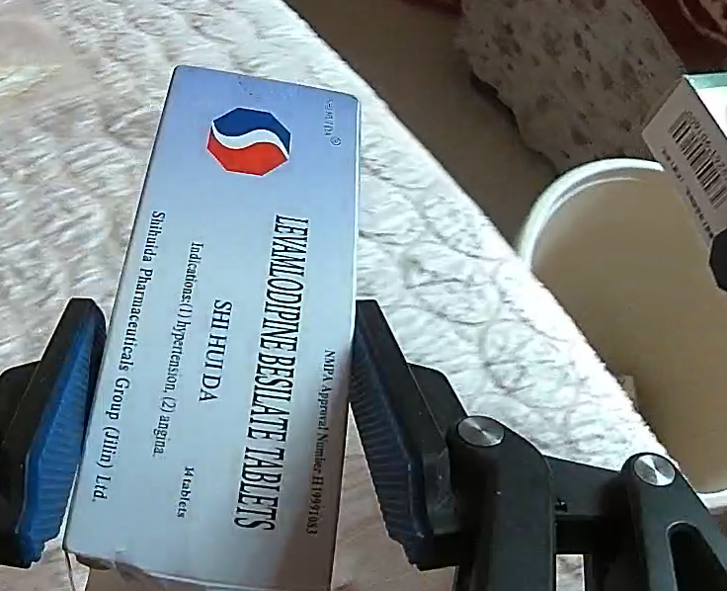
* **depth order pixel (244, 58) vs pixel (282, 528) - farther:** Pixel (244, 58).
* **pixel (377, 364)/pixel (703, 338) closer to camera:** Pixel (377, 364).
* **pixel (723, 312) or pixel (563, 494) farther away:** Pixel (723, 312).
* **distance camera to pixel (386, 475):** 9 cm.
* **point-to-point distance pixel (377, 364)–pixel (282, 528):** 3 cm.
